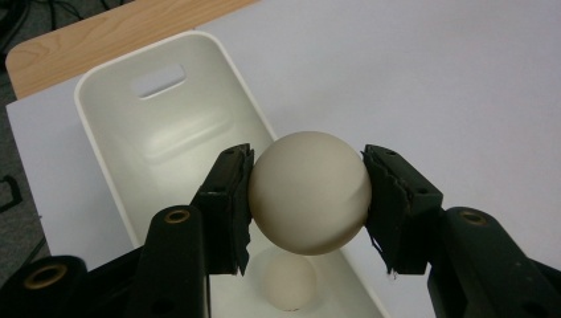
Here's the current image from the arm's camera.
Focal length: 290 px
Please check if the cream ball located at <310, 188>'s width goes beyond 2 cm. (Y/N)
Y

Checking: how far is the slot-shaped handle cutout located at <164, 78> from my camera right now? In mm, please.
293 mm

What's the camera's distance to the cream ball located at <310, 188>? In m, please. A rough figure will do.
0.09 m

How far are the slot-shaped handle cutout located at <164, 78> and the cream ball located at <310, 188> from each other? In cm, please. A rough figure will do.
26 cm

